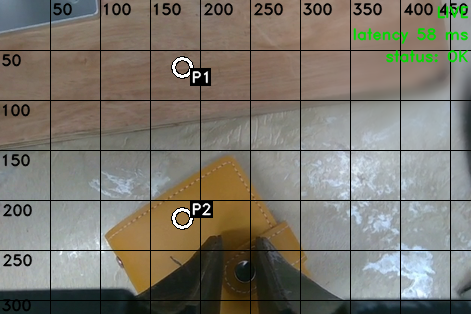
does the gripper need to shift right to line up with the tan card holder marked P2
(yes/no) No.
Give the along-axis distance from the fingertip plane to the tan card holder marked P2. I'd say 1.3 cm.
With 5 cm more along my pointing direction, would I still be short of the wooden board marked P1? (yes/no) Yes.
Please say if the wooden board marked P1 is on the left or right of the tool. The answer is left.
